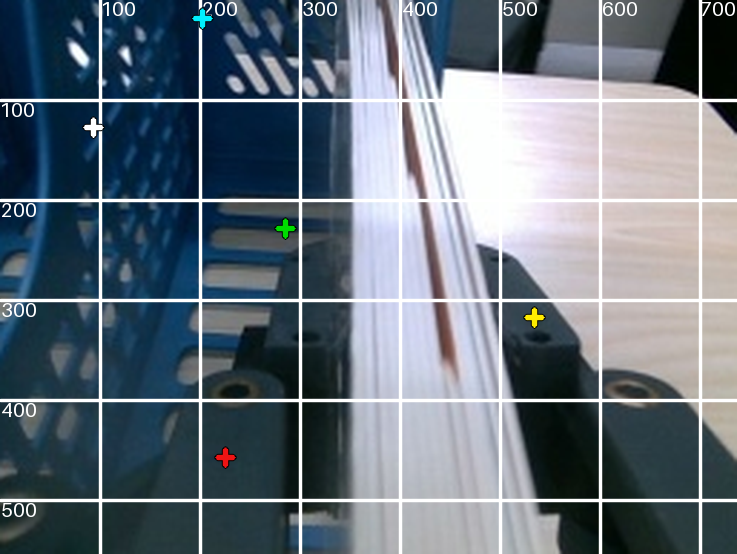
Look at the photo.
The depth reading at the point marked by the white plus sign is 15.7 cm.
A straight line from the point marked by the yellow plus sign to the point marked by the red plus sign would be 4.4 cm long.
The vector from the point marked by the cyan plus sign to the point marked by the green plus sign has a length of 9.5 cm.
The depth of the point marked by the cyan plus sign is 24.1 cm.
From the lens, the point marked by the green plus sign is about 28.4 cm away.
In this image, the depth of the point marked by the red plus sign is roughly 6.1 cm.
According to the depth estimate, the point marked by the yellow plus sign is 8.3 cm from the camera.
